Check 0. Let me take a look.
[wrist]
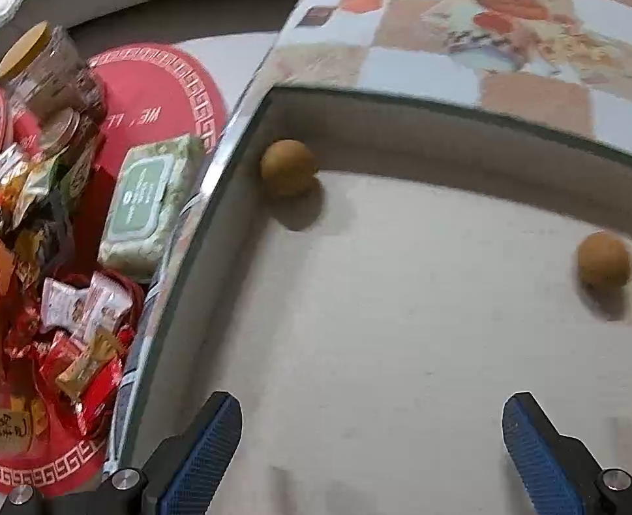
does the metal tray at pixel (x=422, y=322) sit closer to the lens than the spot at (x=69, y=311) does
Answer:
yes
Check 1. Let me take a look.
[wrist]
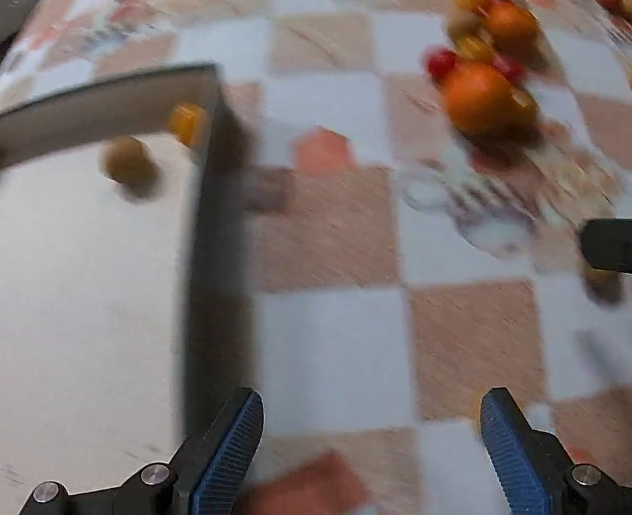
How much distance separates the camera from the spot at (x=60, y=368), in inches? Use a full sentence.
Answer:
The spot at (x=60, y=368) has a depth from the camera of 6.5 in.
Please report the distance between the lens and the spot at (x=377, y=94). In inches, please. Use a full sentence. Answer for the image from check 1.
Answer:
The camera's distance to the spot at (x=377, y=94) comes out to 8.3 in.
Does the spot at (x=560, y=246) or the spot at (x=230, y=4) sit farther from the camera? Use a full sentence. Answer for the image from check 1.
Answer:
In terms of distance to the camera, between the spot at (x=560, y=246) and the spot at (x=230, y=4) the larger belongs to the spot at (x=230, y=4).
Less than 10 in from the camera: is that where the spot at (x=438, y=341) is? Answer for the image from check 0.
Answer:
yes
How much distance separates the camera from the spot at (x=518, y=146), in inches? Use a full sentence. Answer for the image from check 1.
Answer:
The spot at (x=518, y=146) lies at roughly 7.8 in from the camera.
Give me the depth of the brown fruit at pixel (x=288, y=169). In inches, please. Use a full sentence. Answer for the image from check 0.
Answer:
The range from the camera to the brown fruit at pixel (x=288, y=169) is 6.6 in.
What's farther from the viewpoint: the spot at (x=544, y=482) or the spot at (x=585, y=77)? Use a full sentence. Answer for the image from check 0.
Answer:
In terms of distance to the camera, between the spot at (x=544, y=482) and the spot at (x=585, y=77) the larger belongs to the spot at (x=585, y=77).
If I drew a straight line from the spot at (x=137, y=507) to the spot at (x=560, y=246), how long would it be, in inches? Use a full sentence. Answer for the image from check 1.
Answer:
The spot at (x=137, y=507) and the spot at (x=560, y=246) are 8.1 in apart.
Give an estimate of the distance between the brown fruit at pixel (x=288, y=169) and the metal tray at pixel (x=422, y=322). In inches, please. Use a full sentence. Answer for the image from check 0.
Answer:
Between the brown fruit at pixel (x=288, y=169) and the metal tray at pixel (x=422, y=322), the distance is 3.3 in.
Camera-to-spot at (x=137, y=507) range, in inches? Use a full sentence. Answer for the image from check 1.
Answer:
Along the camera's viewing axis, the spot at (x=137, y=507) is 2.5 in out.
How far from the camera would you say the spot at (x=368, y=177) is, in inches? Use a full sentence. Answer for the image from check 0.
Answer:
The spot at (x=368, y=177) lies at roughly 7.0 in from the camera.
